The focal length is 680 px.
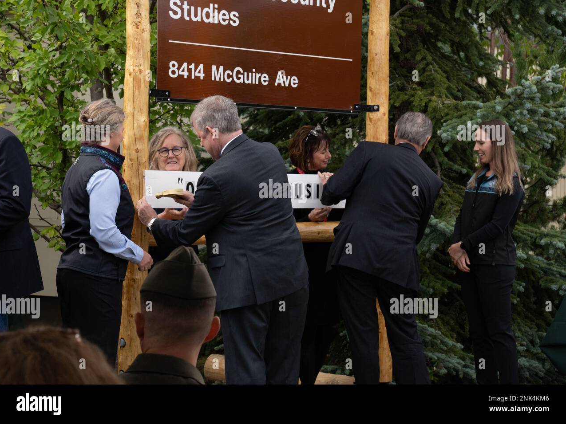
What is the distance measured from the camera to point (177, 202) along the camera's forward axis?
4.46 meters

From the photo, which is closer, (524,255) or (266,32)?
(266,32)

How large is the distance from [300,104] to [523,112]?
6.80 feet

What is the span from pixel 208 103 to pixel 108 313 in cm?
139

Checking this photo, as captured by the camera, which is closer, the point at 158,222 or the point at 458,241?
the point at 158,222

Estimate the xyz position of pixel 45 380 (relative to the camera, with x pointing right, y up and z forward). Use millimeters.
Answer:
(-422, -300, 1207)

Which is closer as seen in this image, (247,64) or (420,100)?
(247,64)

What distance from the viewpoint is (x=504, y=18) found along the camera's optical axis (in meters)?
7.33

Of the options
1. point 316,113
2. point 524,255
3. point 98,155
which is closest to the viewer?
point 98,155

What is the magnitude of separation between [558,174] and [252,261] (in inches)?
154

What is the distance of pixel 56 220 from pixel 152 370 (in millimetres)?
9343

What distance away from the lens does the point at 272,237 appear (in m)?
4.05

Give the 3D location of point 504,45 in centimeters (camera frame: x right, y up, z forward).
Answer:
(426, 320, 1302)

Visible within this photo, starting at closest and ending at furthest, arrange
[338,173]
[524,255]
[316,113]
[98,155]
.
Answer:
[98,155] → [338,173] → [524,255] → [316,113]

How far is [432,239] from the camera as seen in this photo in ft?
20.7

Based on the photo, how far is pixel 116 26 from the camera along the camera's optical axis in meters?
7.20

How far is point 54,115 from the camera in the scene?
683 cm

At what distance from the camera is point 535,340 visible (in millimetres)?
6684

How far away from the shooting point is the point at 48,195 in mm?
7378

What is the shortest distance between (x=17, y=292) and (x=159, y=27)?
200cm

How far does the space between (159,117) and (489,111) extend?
3.71 metres

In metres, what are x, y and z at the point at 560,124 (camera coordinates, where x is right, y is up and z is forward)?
(2.45, 0.77, 5.97)

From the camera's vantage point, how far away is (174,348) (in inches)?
76.9
